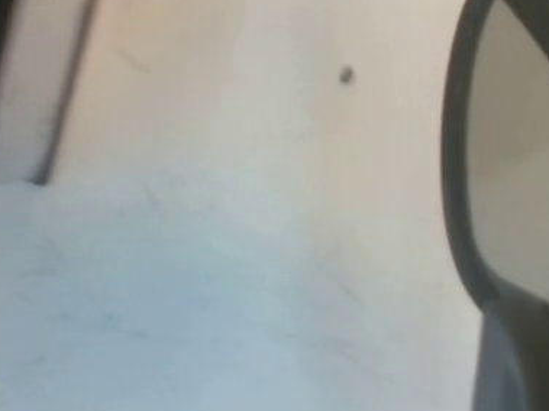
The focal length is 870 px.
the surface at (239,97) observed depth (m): 0.220
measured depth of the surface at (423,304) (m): 0.211
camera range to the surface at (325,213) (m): 0.216
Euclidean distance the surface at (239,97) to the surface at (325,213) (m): 0.037
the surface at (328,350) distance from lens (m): 0.217
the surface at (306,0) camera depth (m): 0.217
